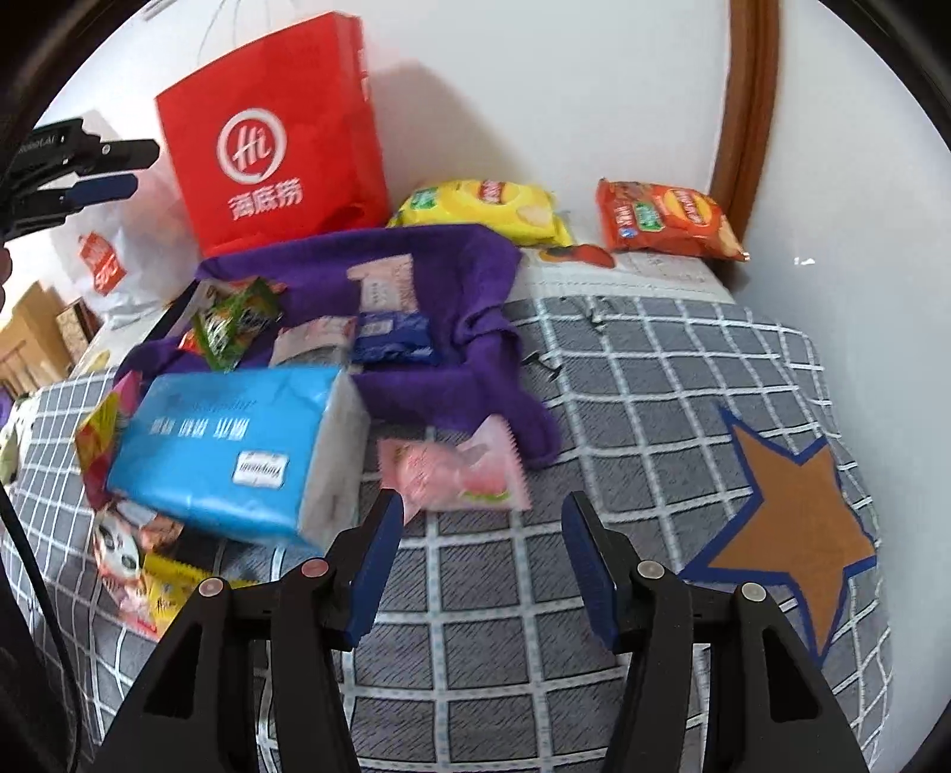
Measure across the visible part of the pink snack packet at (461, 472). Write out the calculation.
Real size ≈ 6.6 cm
Endpoints: (389, 488), (520, 460)
Apparent size = √((520 − 389)² + (488 − 460)²) = 134 px
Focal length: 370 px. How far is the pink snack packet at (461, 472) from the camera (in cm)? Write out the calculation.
Distance = focal length × real size / apparent size = 370 × 6.6 / 134 = 18.2 cm
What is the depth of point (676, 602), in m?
0.061
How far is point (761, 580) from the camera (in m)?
0.137
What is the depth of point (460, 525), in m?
0.176
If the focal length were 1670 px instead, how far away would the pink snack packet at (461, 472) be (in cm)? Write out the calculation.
Distance = focal length × real size / apparent size = 1670 × 6.6 / 134 = 82.3 cm
